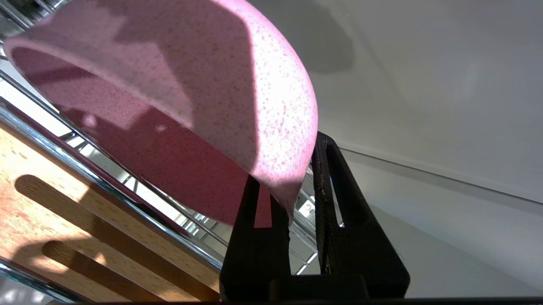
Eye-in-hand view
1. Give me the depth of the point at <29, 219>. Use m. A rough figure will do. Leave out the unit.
0.12
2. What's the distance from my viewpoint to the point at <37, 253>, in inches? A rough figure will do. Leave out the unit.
5
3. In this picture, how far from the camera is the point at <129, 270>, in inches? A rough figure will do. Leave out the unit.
5
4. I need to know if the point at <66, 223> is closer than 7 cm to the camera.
nope
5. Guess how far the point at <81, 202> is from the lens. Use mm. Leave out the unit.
120
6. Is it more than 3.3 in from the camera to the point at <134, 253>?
yep
